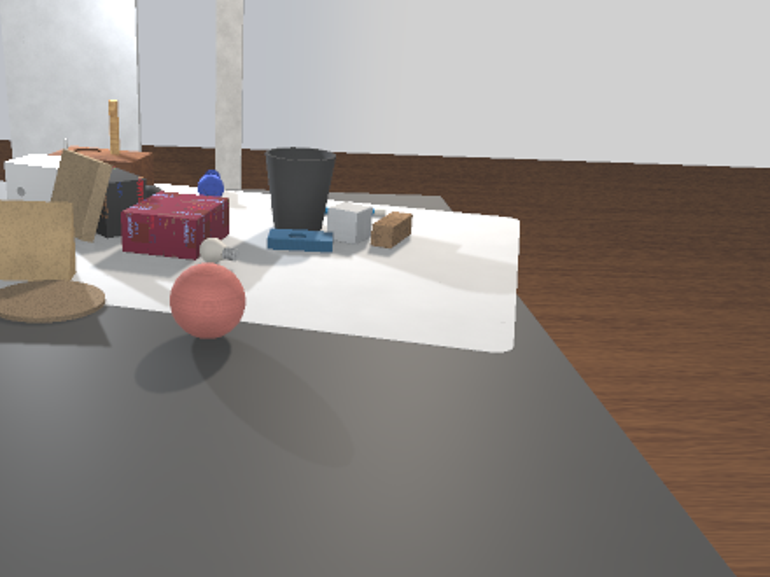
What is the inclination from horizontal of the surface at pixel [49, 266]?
~64 deg

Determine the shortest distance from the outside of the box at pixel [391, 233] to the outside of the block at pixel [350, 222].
~1.0 centimetres

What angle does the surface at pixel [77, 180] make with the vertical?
~19 deg

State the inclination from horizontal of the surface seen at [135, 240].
~90 deg

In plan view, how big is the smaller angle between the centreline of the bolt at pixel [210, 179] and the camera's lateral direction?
~82 deg

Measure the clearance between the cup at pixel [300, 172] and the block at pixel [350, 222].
~1.8 centimetres

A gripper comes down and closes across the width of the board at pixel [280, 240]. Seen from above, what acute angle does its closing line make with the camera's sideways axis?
~87 deg

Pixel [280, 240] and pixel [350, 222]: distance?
~7.9 centimetres

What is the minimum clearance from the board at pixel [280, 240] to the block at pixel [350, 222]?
~0.6 centimetres

